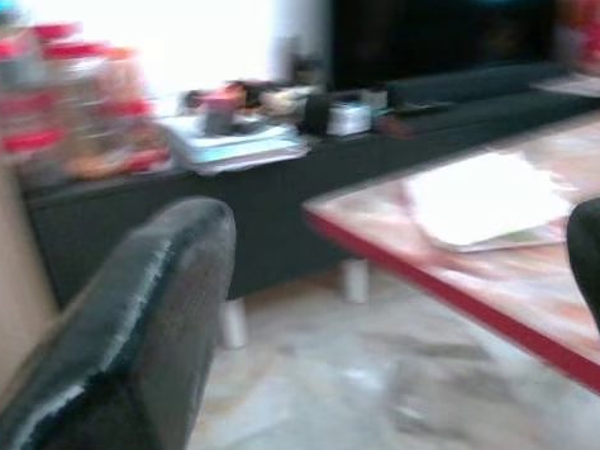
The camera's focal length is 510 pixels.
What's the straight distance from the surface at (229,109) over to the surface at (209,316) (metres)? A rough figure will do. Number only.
1.04
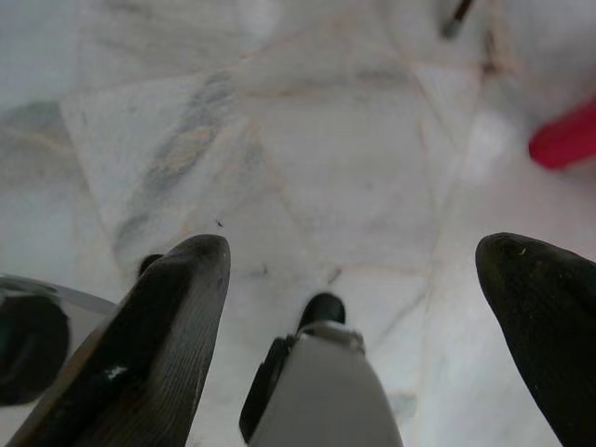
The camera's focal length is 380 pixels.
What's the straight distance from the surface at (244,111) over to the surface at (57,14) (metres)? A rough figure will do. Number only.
0.43
